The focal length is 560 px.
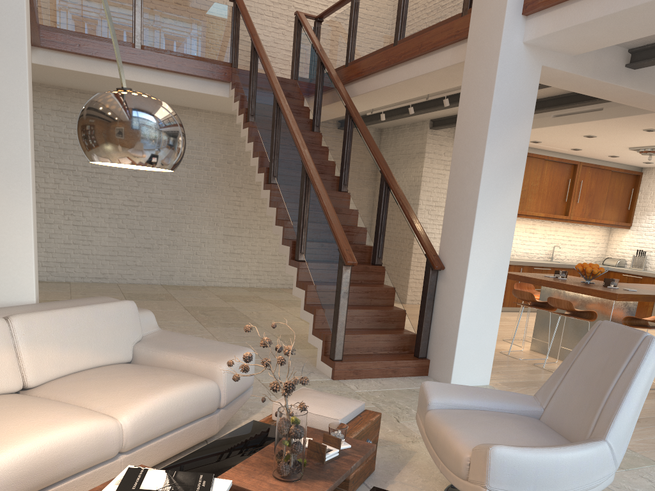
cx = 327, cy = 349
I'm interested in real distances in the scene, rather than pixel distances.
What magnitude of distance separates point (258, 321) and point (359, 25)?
387 cm

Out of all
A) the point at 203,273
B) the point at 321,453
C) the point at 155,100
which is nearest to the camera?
the point at 155,100

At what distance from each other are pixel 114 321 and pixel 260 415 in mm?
1147

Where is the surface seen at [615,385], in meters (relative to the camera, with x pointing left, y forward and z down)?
(-1.37, 2.66, 0.17)

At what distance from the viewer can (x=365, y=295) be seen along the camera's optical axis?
5.67 meters

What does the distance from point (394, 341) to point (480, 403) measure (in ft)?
7.43

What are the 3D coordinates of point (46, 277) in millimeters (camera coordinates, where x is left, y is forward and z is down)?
(4377, 8683, -1126)

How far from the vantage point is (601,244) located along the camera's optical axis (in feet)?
37.1

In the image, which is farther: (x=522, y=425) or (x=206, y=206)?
(x=206, y=206)

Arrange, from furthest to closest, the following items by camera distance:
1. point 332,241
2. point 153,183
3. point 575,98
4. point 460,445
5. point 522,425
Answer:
point 153,183
point 575,98
point 332,241
point 522,425
point 460,445

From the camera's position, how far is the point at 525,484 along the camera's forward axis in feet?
7.68

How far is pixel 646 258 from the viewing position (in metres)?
10.5

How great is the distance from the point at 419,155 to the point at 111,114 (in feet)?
27.6

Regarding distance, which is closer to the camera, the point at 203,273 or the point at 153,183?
the point at 153,183

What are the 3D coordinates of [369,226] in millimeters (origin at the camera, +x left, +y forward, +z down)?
(-463, 6167, -1358)

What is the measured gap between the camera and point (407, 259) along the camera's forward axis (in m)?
5.50

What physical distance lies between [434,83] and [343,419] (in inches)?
180

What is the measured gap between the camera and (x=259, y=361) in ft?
17.3

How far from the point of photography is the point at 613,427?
255 cm

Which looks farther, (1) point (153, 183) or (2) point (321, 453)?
(1) point (153, 183)

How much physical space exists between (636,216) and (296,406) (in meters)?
11.1

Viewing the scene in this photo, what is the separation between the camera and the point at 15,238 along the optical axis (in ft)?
10.9

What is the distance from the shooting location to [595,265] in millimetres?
6177
